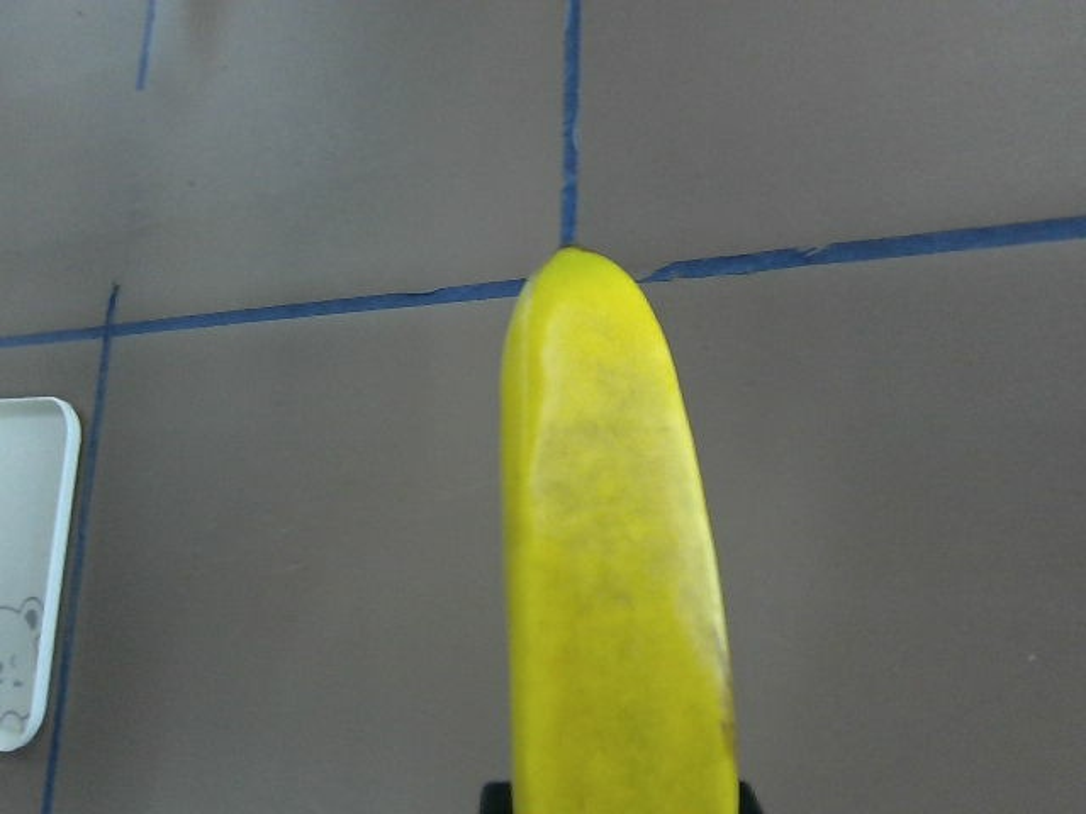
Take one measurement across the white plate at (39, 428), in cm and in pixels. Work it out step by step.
Physical span ≈ 25.2 cm
Opposite edges: (39, 399), (39, 724)
Span in pixels = 724 - 399 = 325 px
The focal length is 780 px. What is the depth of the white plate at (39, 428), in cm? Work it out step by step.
Distance = focal length × physical span / span in pixels = 780 × 25.2 / 325 = 60.5 cm
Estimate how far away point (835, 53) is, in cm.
39.1
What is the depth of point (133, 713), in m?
0.542
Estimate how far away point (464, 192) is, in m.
0.482
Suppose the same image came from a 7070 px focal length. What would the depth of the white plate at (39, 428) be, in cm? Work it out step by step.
Distance = focal length × physical span / span in pixels = 7070 × 25.2 / 325 = 548.2 cm
